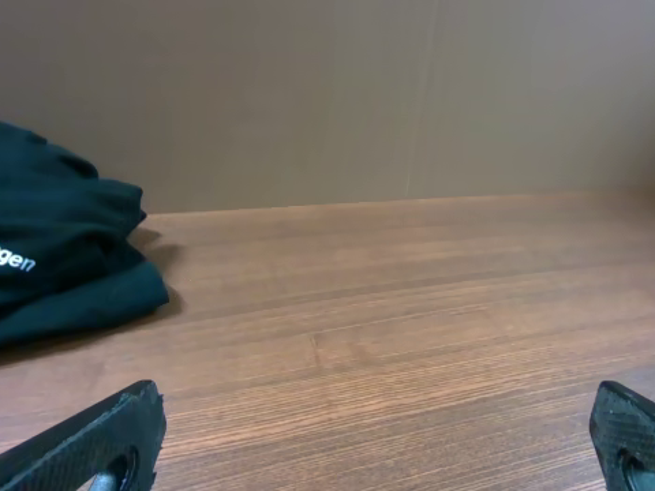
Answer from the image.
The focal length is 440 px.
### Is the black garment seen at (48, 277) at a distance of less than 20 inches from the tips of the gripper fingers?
Yes

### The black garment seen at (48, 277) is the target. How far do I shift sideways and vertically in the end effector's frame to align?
Left 10.4 inches, down 4.1 inches

